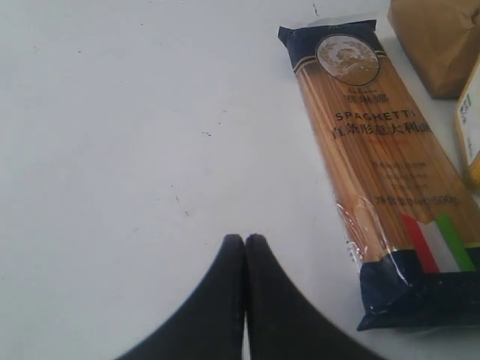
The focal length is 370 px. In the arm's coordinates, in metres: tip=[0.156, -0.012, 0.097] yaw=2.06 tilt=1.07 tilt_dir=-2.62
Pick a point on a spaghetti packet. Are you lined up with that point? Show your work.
Spaghetti packet: at (383, 180)
Going straight down, the gripper lands at: (252, 355)
Error right in the image: about 0.075 m
Error up in the image: about 0.070 m
Image right, in the arm's axes = (cos(yaw), sin(yaw)) = (cos(2.06), sin(2.06)) = (-0.470, 0.883)
Image up, in the arm's axes = (-sin(yaw), cos(yaw)) = (-0.883, -0.470)
Move = error right * image right + error up * image up = 0.075 * (-0.470, 0.883) + 0.070 * (-0.883, -0.470) = (-0.097, 0.033) m
New position = tip + move = (0.156, -0.012) + (-0.097, 0.033) = (0.059, 0.021) m
Length of the move = sqrt((-0.097)^2 + 0.033^2) = 0.102 m
Lined up (within 0.02 m)? 0.102 >= 0.02, so no
